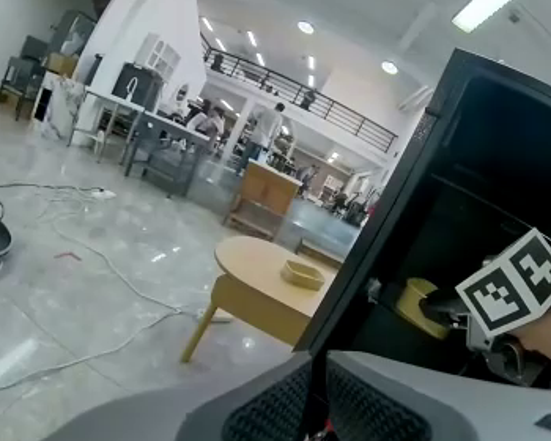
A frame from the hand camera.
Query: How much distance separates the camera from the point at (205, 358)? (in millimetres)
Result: I'd estimate 891 millimetres.
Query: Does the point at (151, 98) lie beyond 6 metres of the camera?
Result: no
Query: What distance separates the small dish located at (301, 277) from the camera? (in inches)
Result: Somewhere near 32.1 inches.
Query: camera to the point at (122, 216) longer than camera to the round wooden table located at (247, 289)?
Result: yes
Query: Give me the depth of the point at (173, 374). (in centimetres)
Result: It's 75.6 centimetres away.
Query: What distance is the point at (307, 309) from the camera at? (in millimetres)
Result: Estimated at 679 millimetres.
